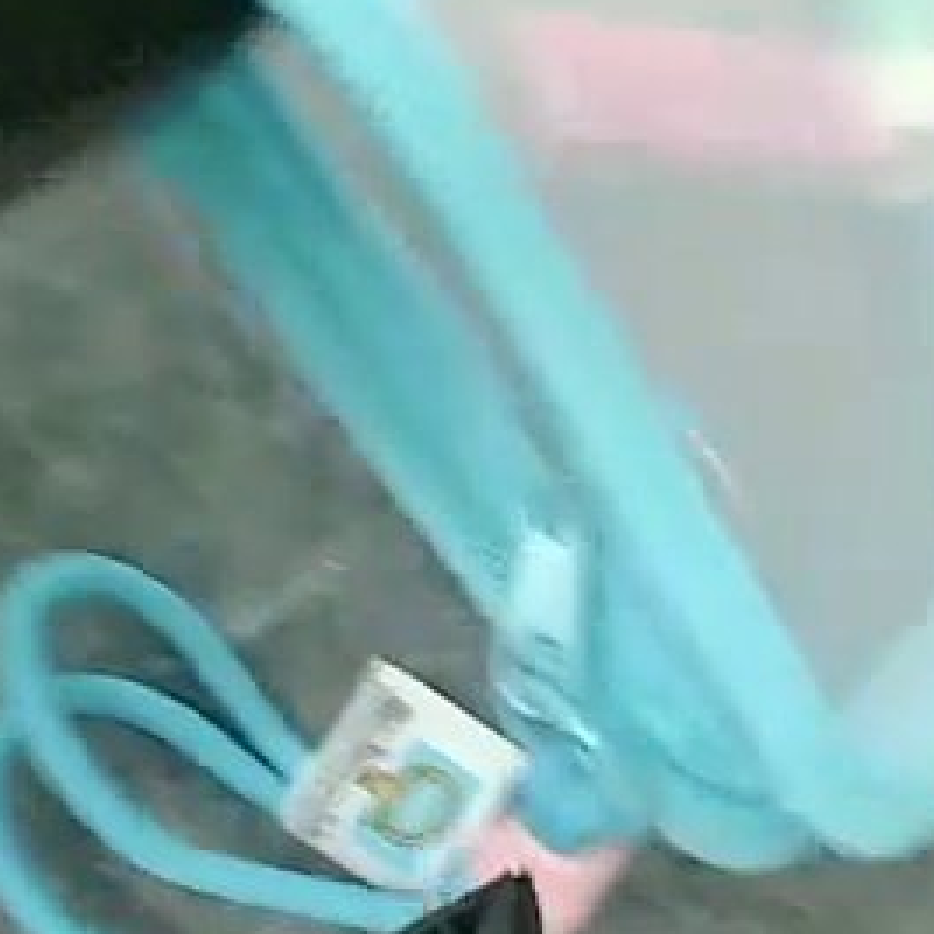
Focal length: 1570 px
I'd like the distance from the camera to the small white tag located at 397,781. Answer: The estimated depth of the small white tag located at 397,781 from the camera is 23.9 cm.
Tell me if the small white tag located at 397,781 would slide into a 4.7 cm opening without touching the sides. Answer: yes
